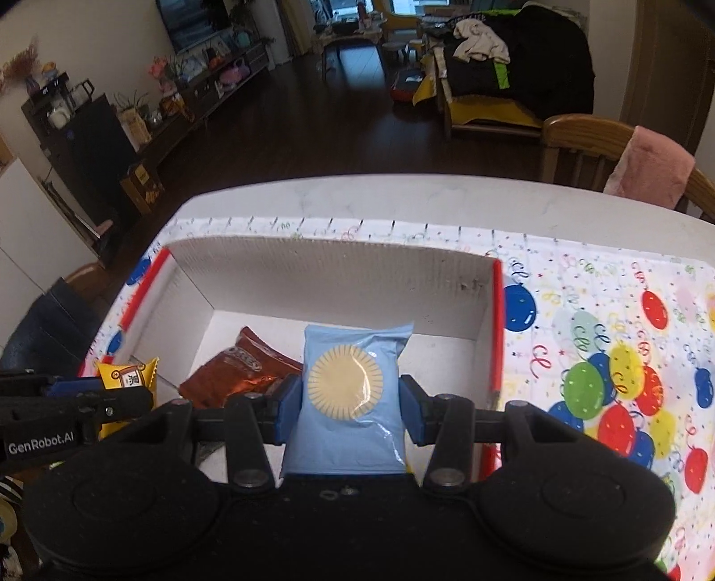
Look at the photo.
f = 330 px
**Tell me the depth offset from the white table at <402, 196> to the clothes-heaped armchair at <505, 72>. (in m) Answer in JSON.**
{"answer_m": 0.774}

**Which object has the greater depth, the wooden chair at <576, 138> or the balloon-printed birthday tablecloth at <626, 357>? Answer in JSON.**
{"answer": "wooden chair"}

**quick q: the surface at <104, 218> farther from cam than the surface at <357, 191>? Answer in JSON.**
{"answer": true}

**What's the z-distance of the surface at <455, 236> from the camera in m? Answer in JSON.**
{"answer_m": 0.348}

**How far off is the surface at <360, 177> from whoever took this picture in m? Answer in JSON.**
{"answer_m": 0.437}

**Who's farther from the camera here, the surface at <148, 169> or the surface at <306, 254>? Answer in JSON.**
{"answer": "surface at <148, 169>"}

**Let me know the depth of the surface at <462, 188>. (in m) Answer in JSON.**
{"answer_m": 0.392}

**What's the straight distance from the balloon-printed birthday tablecloth at <626, 357> over to the wooden chair at <576, 138> in m? Answer in JSON.**
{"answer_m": 0.461}

